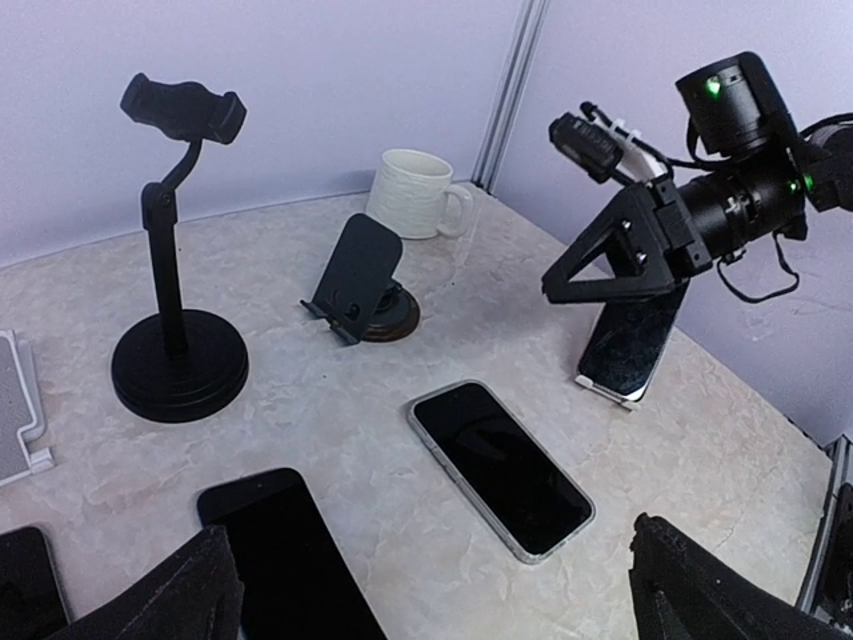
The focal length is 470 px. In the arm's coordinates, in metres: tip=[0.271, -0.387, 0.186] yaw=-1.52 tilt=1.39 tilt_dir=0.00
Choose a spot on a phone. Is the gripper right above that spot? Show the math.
Phone: at (525, 496)
Spot straight below the gripper: below the picture
Gap right in the picture ~ 0.108 m
Gap up in the picture ~ 0.127 m
Picture right, in the arm's axes = (cos(yaw), sin(yaw)) = (cos(-1.52), sin(-1.52)) = (0.051, -0.999)
Picture up, in the arm's axes = (-sin(yaw), cos(yaw)) = (0.999, 0.051)
Move = gap right * picture right + gap up * picture up = 0.108 * (0.051, -0.999) + 0.127 * (0.999, 0.051) = (0.132, -0.101) m
New position = tip + move = (0.271, -0.387) + (0.132, -0.101) = (0.403, -0.488) m
Length of the move = sqrt(0.132**2 + (-0.101)**2) = 0.166 m
Lined up (within 0.02 m)? 0.166 >= 0.02, so no
